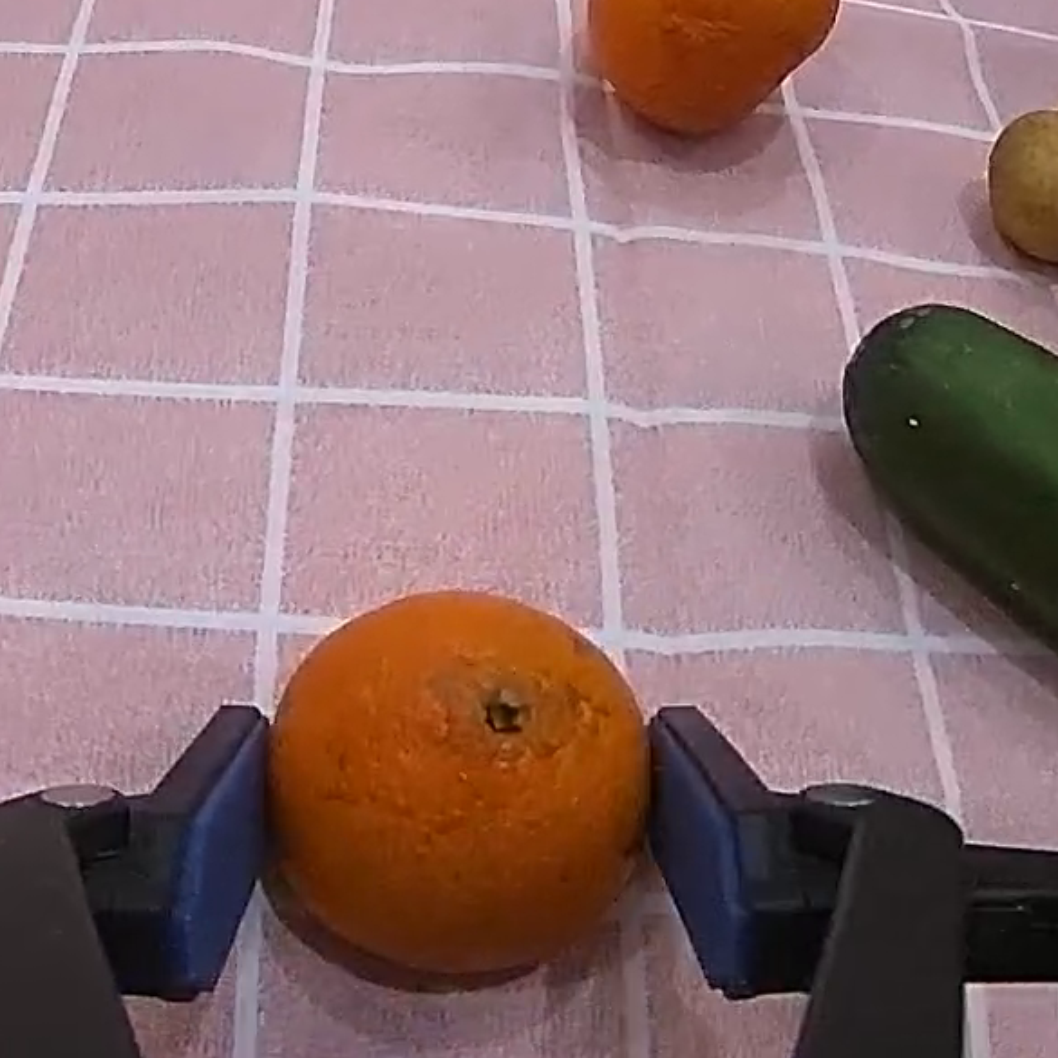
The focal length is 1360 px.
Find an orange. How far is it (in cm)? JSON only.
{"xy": [458, 780], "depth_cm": 13.9}
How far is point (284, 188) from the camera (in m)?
0.23
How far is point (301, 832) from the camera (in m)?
0.14
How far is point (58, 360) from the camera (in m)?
0.20
